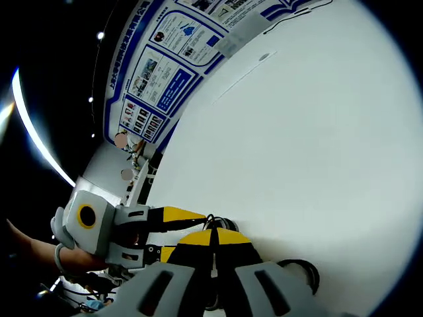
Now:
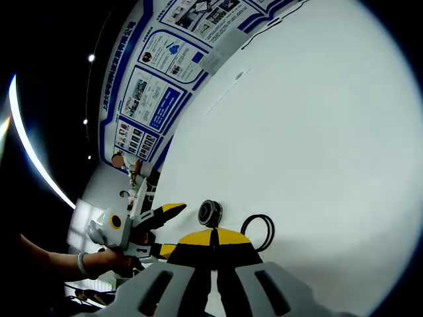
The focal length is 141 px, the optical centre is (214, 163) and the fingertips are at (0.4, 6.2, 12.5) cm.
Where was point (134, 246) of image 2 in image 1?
[118, 249]
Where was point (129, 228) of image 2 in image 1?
[110, 225]
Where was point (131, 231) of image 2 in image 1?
[112, 229]
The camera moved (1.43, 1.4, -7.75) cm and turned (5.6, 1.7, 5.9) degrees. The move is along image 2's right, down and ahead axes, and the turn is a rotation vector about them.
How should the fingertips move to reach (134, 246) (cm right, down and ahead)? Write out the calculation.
Match in image 1: (118, 249)
Lens distortion: too large to triangulate
Depth by eye ≈ 19.1 cm
Right of the camera ≈ -14.4 cm
Down from the camera ≈ 15.1 cm
From the fingertips = (right, down, depth) − fingertips = (-14.4, 15.1, 19.1) − (0.4, 6.2, 12.5) = (-14.8, 8.9, 6.6) cm
Would closing now pinch that exact spot? no
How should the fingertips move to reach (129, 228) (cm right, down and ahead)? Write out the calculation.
Match in image 1: (110, 225)
Lens distortion: too large to triangulate
Depth by eye ≈ 22.0 cm
Right of the camera ≈ -16.7 cm
Down from the camera ≈ 13.1 cm
From the fingertips = (right, down, depth) − fingertips = (-16.7, 13.1, 22.0) − (0.4, 6.2, 12.5) = (-17.1, 6.9, 9.5) cm
Would closing now pinch that exact spot? no
